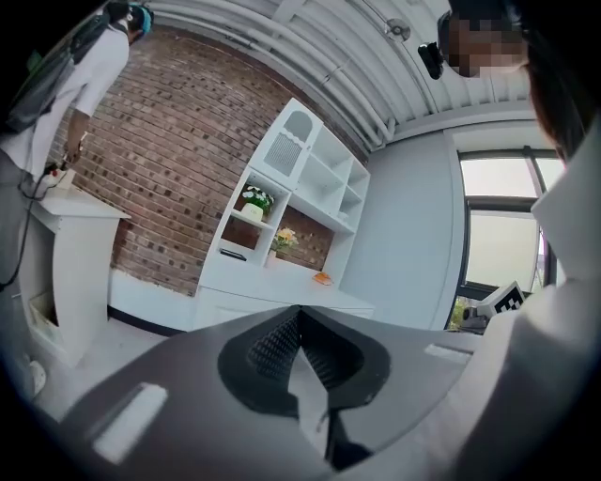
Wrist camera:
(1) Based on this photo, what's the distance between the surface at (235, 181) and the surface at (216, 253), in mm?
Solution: The surface at (235, 181) and the surface at (216, 253) sit about 553mm from each other.
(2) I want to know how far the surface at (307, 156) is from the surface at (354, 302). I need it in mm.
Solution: The straight-line distance between the surface at (307, 156) and the surface at (354, 302) is 989mm.
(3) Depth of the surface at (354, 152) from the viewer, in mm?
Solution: The surface at (354, 152) is at a depth of 1642mm.
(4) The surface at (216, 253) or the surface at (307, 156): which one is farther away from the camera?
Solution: Measured from the camera, the farther of the surface at (216, 253) and the surface at (307, 156) is the surface at (307, 156).
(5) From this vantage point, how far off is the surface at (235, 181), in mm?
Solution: The camera sees the surface at (235, 181) at a depth of 936mm.
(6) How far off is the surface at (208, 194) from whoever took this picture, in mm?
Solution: The camera is separated from the surface at (208, 194) by 845mm.
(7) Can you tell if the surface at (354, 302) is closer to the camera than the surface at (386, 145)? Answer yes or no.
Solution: Yes
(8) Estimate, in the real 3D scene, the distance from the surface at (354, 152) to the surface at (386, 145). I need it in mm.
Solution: The estimated distance from the surface at (386, 145) to the surface at (354, 152) is 549mm.
